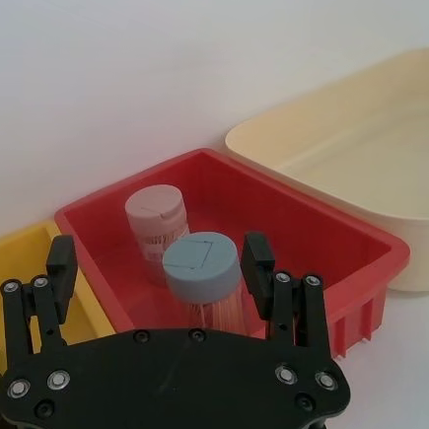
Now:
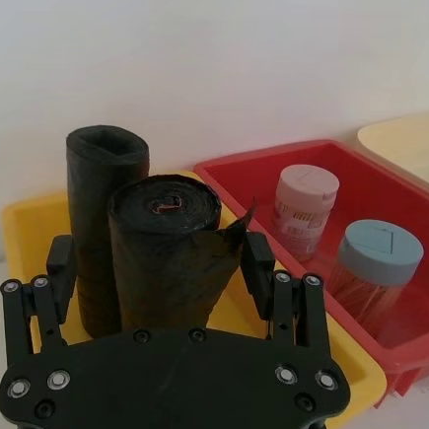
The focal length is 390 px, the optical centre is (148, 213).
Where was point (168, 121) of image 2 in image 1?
[2, 180]
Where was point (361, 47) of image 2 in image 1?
[194, 54]
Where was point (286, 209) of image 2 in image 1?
[138, 237]
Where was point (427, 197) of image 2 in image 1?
[279, 189]
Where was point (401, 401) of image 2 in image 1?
hidden
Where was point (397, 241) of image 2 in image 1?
[213, 251]
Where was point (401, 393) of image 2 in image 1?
hidden
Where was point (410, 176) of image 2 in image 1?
[265, 169]
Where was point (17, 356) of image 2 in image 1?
on the gripper
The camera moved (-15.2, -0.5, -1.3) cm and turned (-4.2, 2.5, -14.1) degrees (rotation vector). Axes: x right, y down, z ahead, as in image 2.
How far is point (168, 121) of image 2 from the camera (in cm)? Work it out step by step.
Same point in image 1: (2, 180)
Lens distortion: small
Without the rotation = (2, 180) rotated by (4.2, -2.5, 14.1) degrees = (-3, 113)
Disparity in x = -3 - 168 = -171 px
Pixels from centre = -3 - 148 = -151 px
Depth = (focal length * move right - pixels from centre * move ahead) / disparity = (390 * (-15.2) - (-151) * (-1.3)) / (-171) = (-5928 - 196.3) / (-171) = -6124.3 / (-171) = 35.8 cm
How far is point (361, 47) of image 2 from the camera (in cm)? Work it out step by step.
Same point in image 1: (194, 54)
Lens distortion: small
Without the rotation = (194, 54) rotated by (4.2, -2.5, 14.1) degrees = (220, 36)
Disparity in x = 220 - 361 = -141 px
Pixels from centre = 220 - 148 = 72 px
Depth = (focal length * move right - pixels from centre * move ahead) / disparity = (390 * (-15.2) - 72 * (-1.3)) / (-141) = (-5928 - (-93.6)) / (-141) = -5834.4 / (-141) = 41.4 cm
